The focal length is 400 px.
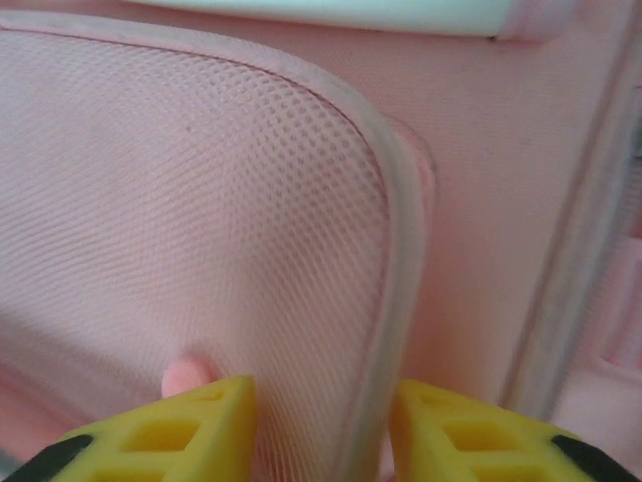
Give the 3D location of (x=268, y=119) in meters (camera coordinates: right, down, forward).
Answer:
(-0.011, -0.026, 0.084)

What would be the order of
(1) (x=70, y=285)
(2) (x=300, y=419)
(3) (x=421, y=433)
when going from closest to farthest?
(3) (x=421, y=433), (2) (x=300, y=419), (1) (x=70, y=285)

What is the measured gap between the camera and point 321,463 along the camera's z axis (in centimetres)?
8.6

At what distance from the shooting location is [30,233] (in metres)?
0.108

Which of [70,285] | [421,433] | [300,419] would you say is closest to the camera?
[421,433]

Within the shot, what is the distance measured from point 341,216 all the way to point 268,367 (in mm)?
38

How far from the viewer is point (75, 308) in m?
0.111

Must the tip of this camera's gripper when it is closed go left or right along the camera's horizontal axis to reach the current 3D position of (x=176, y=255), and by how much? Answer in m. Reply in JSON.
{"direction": "left", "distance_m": 0.036}

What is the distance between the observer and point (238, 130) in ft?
0.285

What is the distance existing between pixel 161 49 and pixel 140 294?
6.1 cm

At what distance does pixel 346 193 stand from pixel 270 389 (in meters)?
0.047

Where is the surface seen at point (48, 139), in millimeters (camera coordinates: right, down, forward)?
(-72, -28, 103)

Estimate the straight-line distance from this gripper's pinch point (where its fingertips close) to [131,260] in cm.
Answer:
5.9

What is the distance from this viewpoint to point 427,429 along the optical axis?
6.6 cm

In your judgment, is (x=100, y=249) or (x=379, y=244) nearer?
(x=379, y=244)

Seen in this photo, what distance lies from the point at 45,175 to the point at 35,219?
0.013 m

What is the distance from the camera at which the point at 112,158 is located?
0.323 feet

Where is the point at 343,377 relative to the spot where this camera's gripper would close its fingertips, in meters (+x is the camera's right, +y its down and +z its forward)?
(0.004, -0.007, -0.010)

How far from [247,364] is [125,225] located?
4.6 cm

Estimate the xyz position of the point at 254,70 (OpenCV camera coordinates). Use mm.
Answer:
(-15, -38, 86)

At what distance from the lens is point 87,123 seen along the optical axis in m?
0.100

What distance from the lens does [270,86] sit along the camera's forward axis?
3.31 inches

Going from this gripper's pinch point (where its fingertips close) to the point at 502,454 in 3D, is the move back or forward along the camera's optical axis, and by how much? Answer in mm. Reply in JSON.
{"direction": "back", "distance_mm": 34}

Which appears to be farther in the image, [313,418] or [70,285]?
[70,285]

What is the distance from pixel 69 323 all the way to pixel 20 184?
0.134ft

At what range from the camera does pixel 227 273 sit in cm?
9.2
